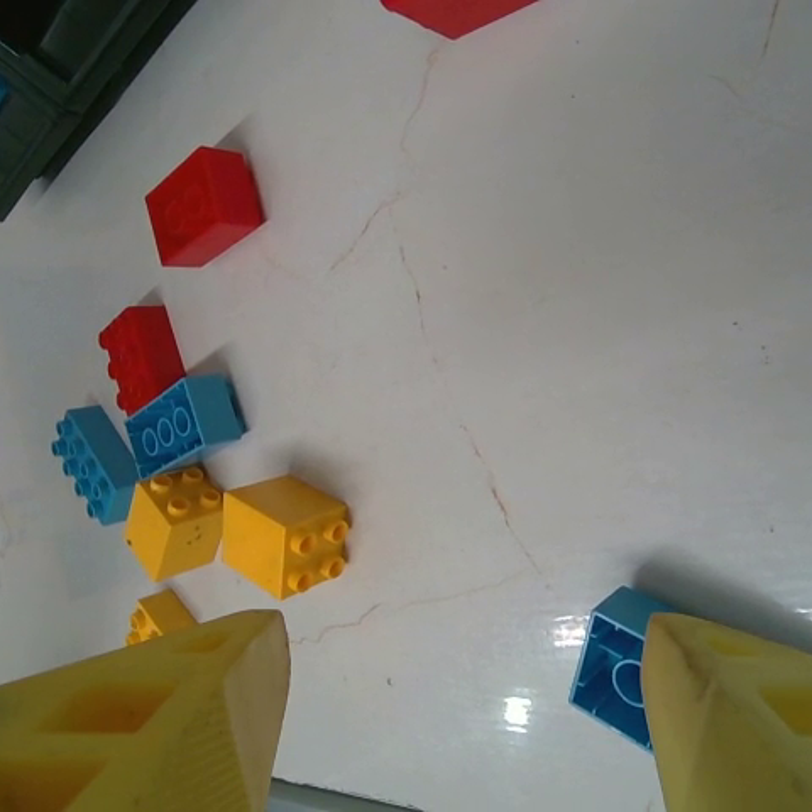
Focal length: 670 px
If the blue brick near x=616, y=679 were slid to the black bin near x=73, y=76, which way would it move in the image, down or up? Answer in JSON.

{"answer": "up"}

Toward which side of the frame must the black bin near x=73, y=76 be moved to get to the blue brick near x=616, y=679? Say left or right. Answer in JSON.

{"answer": "right"}

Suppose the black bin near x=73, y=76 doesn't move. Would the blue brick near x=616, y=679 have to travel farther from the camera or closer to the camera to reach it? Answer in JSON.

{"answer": "farther"}

